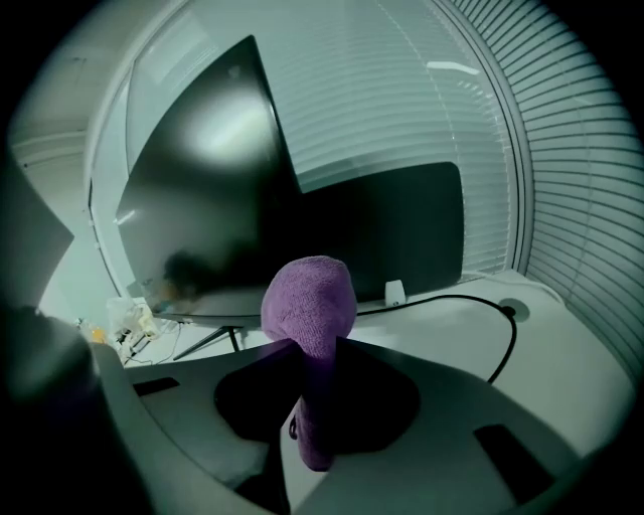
Query: Tell me the distance between the camera and pixel (201, 281). Answer in cm.
Result: roughly 18.8 cm
Query: So how far away from us is pixel (461, 293) in this picture? Answer in cm.
Result: roughly 24.9 cm
Query: Could you estimate how far pixel (346, 260) is from the camera? Answer in cm.
Result: roughly 29.1 cm
